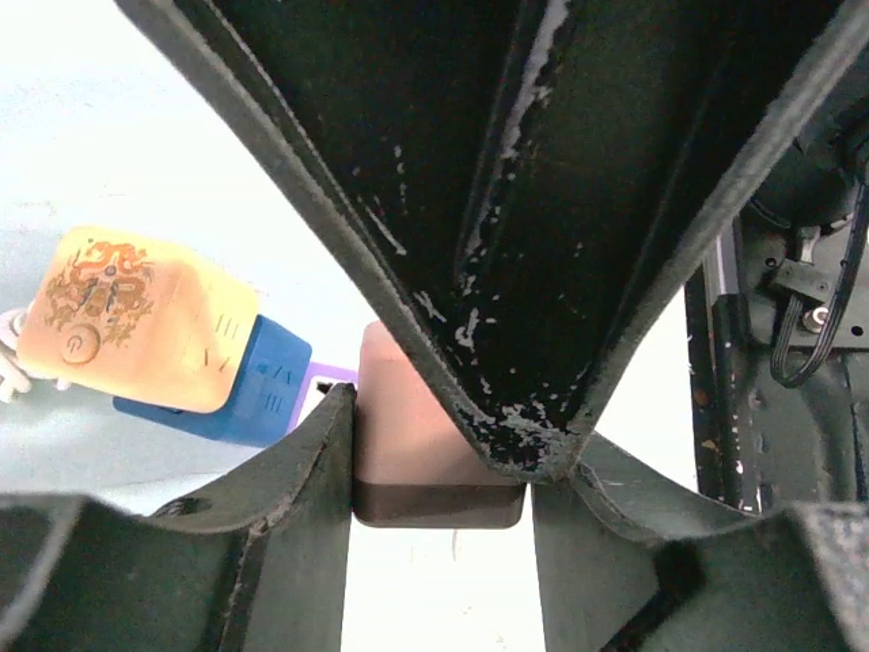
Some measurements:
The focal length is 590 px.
[request] After an up-down flip of the picture, where would the small round button at (83, 340) sit relative to the purple power strip at (319, 372): right or left?
[reply] Left.
[request] If the small round button at (83, 340) were slid sideways to the nearer side edge of the photo, which edge would it reach, right or left?
[reply] Left.
